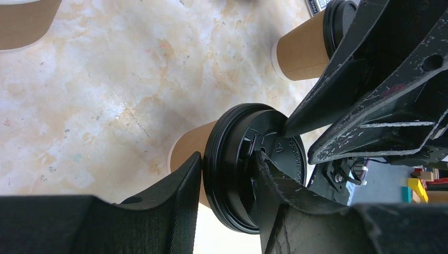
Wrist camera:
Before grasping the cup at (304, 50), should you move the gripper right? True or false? True.
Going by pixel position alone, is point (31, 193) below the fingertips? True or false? True.
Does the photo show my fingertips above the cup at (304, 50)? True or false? False.
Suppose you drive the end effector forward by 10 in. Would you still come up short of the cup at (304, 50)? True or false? False.
